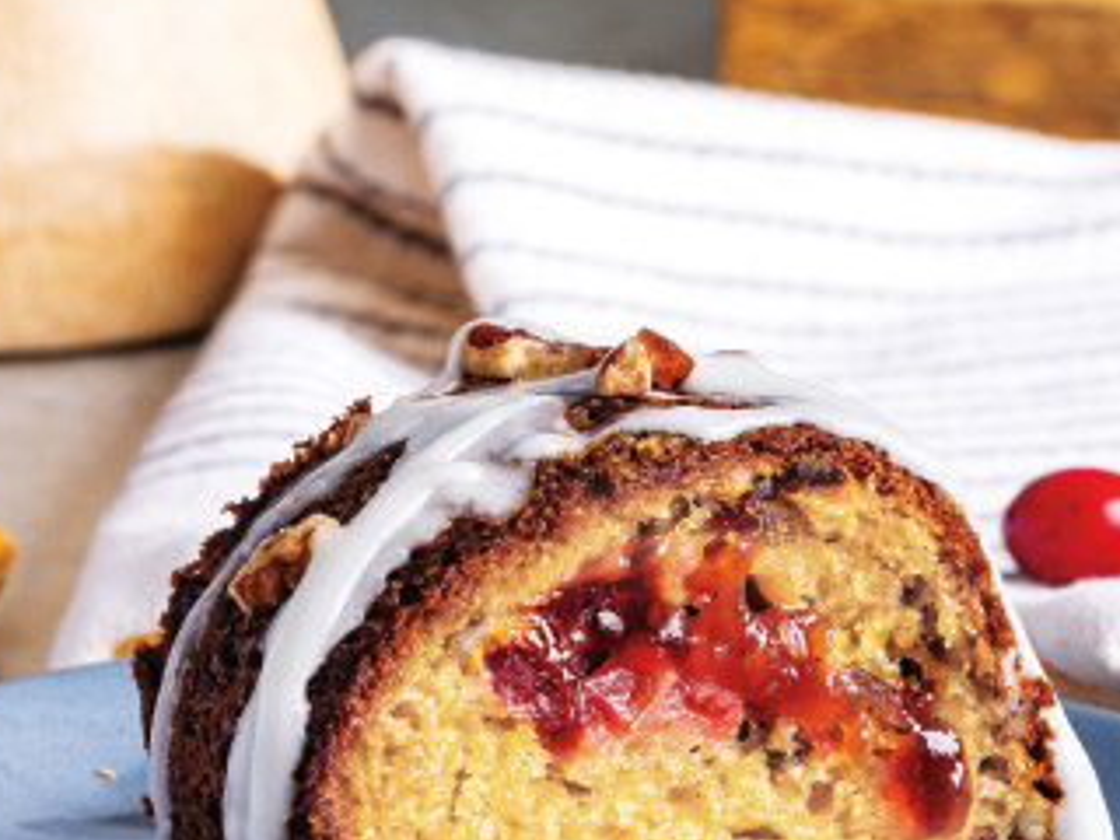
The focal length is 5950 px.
From the camera, how far is the bundt cake seen at (586,708)? Use a full sentence.
From where the picture was taken, the bundt cake seen at (586,708) is about 60.7 cm away.

Distance from the bundt cake seen at (586,708) to the point at (656,768)? Use a full sentence.
The direct distance between the point at (656,768) and the bundt cake seen at (586,708) works out to 1.1 cm.

What's the straight distance from the chopped pecan seen at (519,355) over to the point at (372,782)? Use a full sentence.
Between the chopped pecan seen at (519,355) and the point at (372,782), the distance is 5.7 cm.

How far into the scene is the chopped pecan seen at (519,355), counting from the camera? Use a full sentence.
The estimated depth of the chopped pecan seen at (519,355) from the camera is 63.3 cm.

Distance of the point at (656,768) from the lens? Use a full sentence.
The depth of the point at (656,768) is 61.3 cm.

Work out how far the point at (267,789) is from the camera's viewpoint. Use a full sentence.
The point at (267,789) lies at roughly 59.3 cm from the camera.

